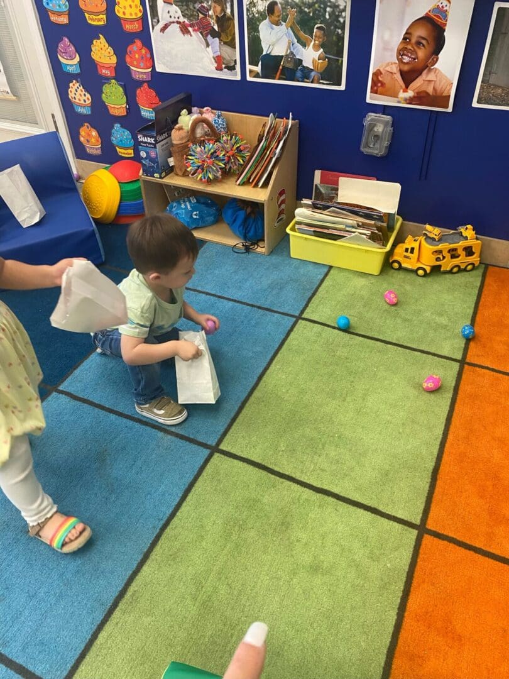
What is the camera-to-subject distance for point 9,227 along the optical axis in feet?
7.22

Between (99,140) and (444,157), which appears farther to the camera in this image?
(99,140)

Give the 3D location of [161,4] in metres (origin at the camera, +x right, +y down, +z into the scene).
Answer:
(-0.41, -1.48, 2.23)

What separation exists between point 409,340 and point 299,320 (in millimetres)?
419

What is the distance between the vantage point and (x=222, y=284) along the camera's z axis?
2.19m

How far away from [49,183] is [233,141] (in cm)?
88

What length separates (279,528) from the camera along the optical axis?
1313 mm

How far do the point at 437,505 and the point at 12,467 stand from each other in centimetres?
107

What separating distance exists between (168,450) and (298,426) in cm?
40

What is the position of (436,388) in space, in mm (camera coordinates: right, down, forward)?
(600, 163, 1664)

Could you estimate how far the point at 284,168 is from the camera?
2.28 metres

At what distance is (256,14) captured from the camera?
207 cm

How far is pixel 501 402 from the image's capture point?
5.32ft

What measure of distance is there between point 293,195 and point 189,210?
1.70ft

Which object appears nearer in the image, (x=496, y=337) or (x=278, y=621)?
(x=278, y=621)

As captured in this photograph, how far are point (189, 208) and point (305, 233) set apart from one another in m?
0.64

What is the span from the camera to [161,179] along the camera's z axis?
239 centimetres

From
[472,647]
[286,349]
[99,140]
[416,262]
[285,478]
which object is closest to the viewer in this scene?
[472,647]

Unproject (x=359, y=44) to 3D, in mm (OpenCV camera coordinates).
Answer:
(409, -1150, 1972)

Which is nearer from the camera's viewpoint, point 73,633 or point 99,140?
point 73,633

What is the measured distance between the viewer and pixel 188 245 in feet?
4.38

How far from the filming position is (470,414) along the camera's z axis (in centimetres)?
159

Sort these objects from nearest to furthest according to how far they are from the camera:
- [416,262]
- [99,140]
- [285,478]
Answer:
[285,478]
[416,262]
[99,140]
